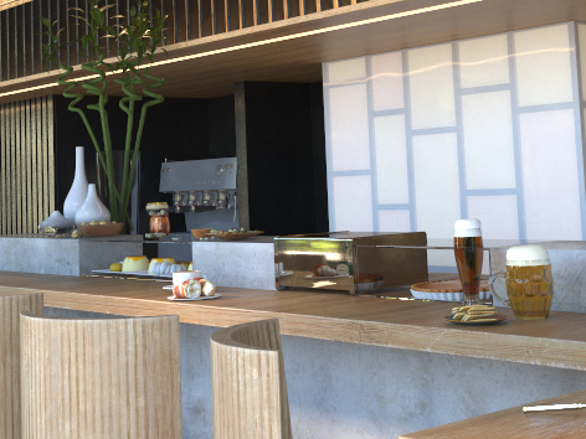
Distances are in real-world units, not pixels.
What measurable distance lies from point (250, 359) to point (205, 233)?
2114 millimetres

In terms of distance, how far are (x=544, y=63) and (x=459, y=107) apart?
0.51 m

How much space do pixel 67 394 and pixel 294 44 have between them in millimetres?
2843

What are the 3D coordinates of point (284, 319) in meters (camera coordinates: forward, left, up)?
(2.96, 0.02, -0.26)

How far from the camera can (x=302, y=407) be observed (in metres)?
3.54

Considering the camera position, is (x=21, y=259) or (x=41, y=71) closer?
(x=21, y=259)

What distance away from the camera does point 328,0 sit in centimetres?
426

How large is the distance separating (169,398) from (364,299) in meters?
0.95

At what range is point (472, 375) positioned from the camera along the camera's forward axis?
3.01 metres

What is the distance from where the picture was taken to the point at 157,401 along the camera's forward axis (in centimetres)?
240

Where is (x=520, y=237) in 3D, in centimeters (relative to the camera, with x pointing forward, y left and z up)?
(488, -100, -7)

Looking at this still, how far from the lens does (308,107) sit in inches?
273

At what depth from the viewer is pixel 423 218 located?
531 centimetres

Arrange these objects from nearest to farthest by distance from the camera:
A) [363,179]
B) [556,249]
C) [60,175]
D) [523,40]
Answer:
[556,249], [523,40], [363,179], [60,175]

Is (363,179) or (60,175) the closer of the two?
(363,179)

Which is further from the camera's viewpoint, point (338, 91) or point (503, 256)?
point (338, 91)

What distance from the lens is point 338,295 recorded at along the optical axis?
11.0 ft

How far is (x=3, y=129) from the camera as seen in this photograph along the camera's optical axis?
7.53 metres

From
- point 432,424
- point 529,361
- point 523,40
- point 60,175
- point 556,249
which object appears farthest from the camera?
point 60,175

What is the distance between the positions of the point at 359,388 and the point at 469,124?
6.71 feet

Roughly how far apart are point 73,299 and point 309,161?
3.30 meters

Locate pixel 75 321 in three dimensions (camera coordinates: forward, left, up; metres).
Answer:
(2.41, 0.47, -0.22)

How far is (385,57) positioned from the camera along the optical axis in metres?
5.44
